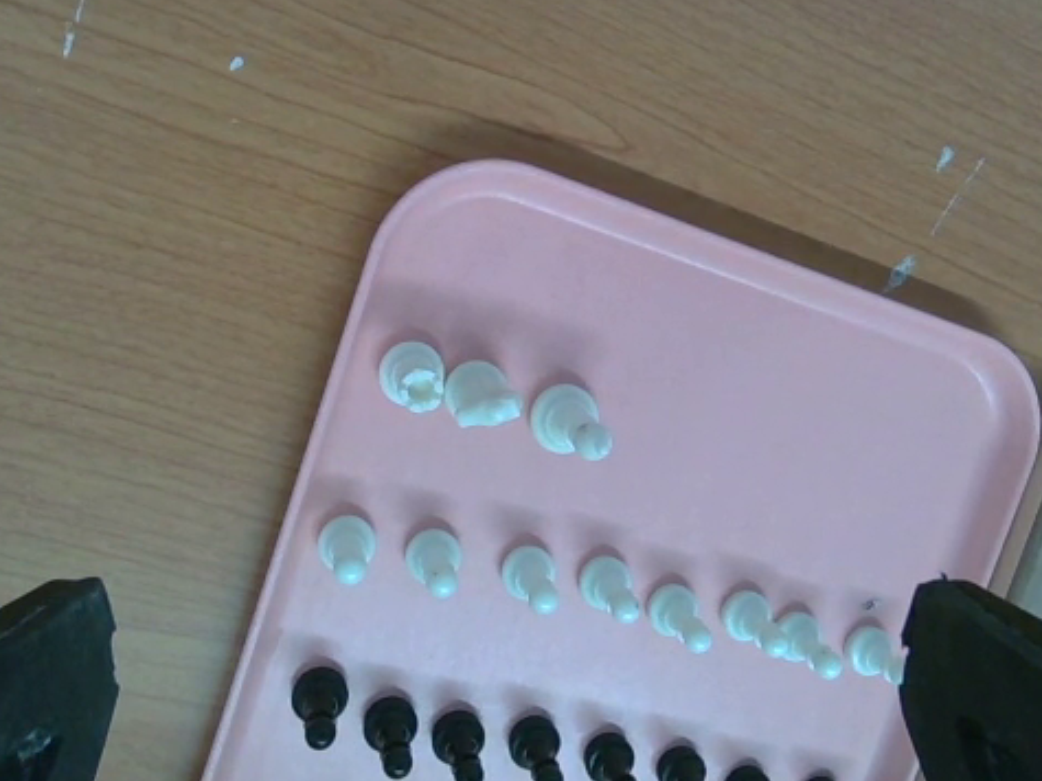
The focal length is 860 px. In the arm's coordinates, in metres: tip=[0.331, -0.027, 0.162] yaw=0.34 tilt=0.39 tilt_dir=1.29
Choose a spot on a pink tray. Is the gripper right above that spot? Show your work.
Pink tray: at (825, 446)
Spot straight below the gripper: (389, 396)
Error right in the picture: about 0.136 m
Error up in the picture: about -0.025 m
Picture right, in the arm's axes = (cos(yaw), sin(yaw)) = (cos(0.34), sin(0.34)) = (0.943, 0.333)
Picture up, in the arm's axes = (-sin(yaw), cos(yaw)) = (-0.333, 0.943)
Move = error right * picture right + error up * picture up = 0.136 * (0.943, 0.333) + (-0.025) * (-0.333, 0.943) = (0.137, 0.022) m
Goal = tip + move = (0.331, -0.027) + (0.137, 0.022) = (0.468, -0.005) m
Distance to move = sqrt(0.137^2 + 0.022^2) = 0.139 m
Lined up (within 0.02 m)? 0.139 >= 0.02, so no
